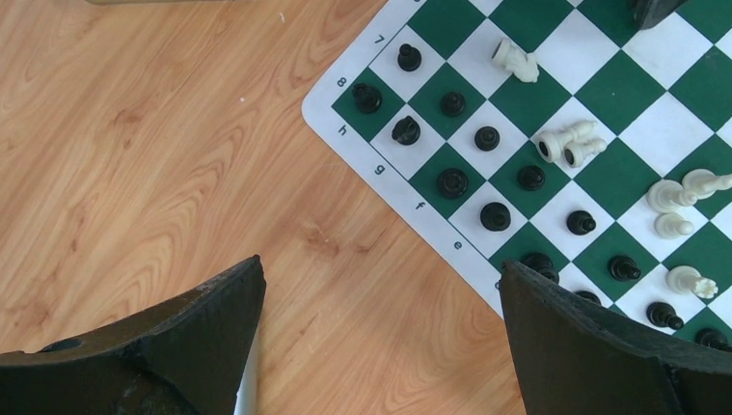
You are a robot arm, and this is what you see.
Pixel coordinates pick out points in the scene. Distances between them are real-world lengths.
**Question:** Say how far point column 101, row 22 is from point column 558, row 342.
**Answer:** Estimated: 39 centimeters.

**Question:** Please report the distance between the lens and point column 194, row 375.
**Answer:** 9 centimeters, roughly.

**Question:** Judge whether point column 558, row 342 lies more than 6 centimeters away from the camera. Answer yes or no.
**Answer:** yes

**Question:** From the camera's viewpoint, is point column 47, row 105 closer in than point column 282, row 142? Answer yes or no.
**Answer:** no

